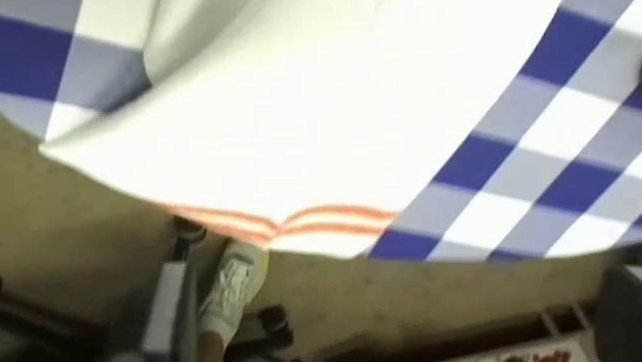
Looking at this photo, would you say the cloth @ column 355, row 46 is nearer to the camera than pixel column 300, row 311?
yes

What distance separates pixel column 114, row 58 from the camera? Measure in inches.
Depth: 14.2 inches.

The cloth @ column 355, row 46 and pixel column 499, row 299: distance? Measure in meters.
The distance is about 1.454 meters.

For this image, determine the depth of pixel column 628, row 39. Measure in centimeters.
About 41.3 centimeters from the camera.

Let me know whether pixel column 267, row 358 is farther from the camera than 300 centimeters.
no

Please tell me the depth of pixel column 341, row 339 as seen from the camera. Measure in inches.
I'd say 68.5 inches.

